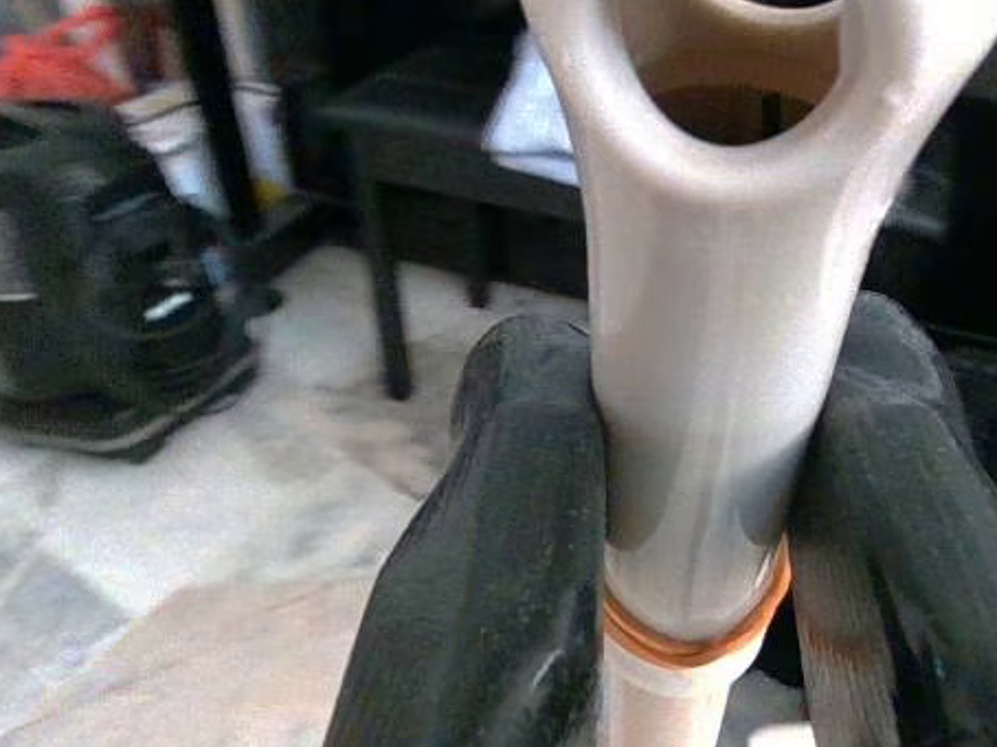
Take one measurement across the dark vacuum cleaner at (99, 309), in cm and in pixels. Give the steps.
True size ≈ 44.0 cm
Edge pixels: (45, 103), (138, 458)
Size in pixels = √((138 − 45)² + (458 − 103)²) = 367 px
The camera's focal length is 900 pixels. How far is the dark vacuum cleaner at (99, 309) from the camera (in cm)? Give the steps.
Depth = focal length × true size ÷ size in pixels = 900 × 44.0 ÷ 367 = 107.9 cm
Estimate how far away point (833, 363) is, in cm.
7.6
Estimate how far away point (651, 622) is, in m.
0.101
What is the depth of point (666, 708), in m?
0.115
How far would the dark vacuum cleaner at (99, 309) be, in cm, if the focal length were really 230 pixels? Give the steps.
Depth = focal length × true size ÷ size in pixels = 230 × 44.0 ÷ 367 = 27.6 cm
